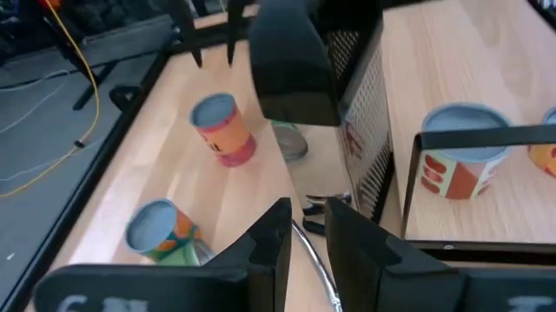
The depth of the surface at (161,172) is 44.3 cm.
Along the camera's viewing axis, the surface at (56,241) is 39.9 cm out.
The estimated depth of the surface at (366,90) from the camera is 20.3 cm.
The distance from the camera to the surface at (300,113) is 17.1 cm.
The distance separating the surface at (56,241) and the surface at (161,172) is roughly 17.1 cm.
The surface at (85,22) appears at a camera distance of 348.7 cm.
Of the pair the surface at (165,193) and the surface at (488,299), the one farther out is the surface at (165,193).
